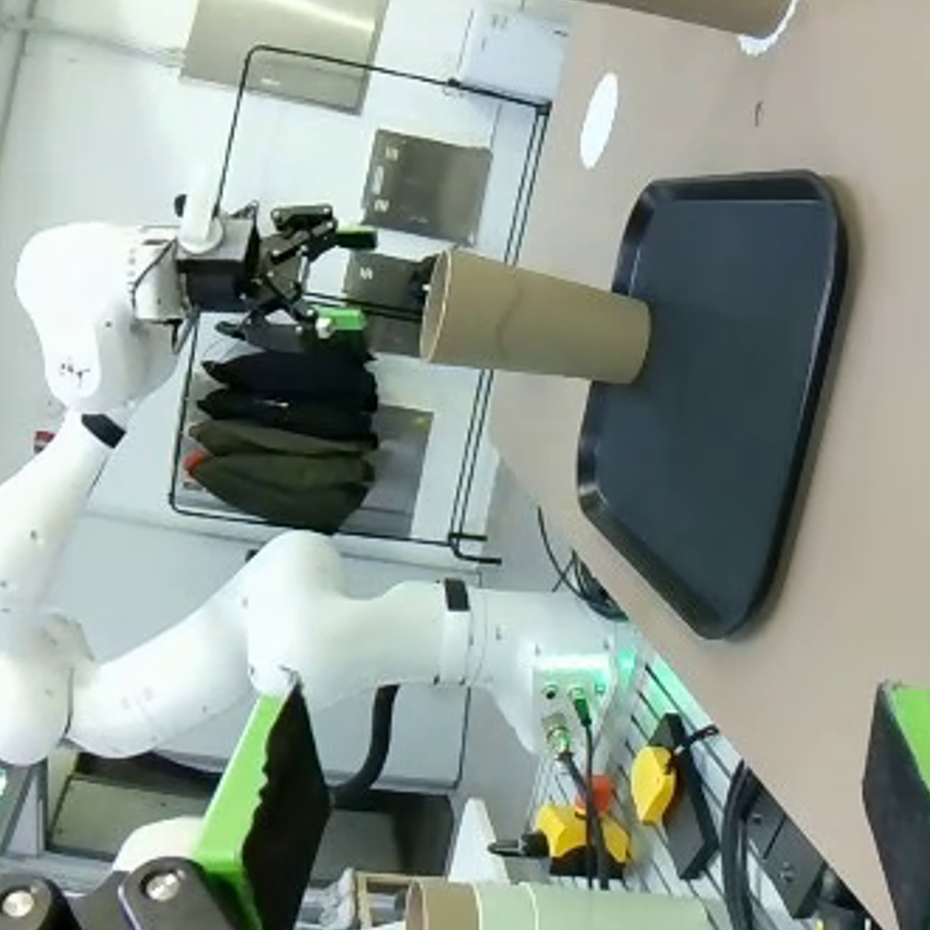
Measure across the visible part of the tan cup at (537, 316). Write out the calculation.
True span ~ 7.2 cm
Edges: (529, 373), (543, 275)
Span in pixels = sqrt((543 - 529)**2 + (373 - 275)**2) = 99 px
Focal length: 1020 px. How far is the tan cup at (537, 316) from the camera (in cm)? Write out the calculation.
Distance from the camera = focal length * true span / span in pixels = 1020 * 7.2 / 99 = 74.2 cm
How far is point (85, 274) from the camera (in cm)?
82.5
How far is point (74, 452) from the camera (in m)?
0.913
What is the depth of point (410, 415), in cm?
455.1
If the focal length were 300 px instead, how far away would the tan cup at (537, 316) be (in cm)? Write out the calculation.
Distance from the camera = focal length * true span / span in pixels = 300 * 7.2 / 99 = 21.8 cm
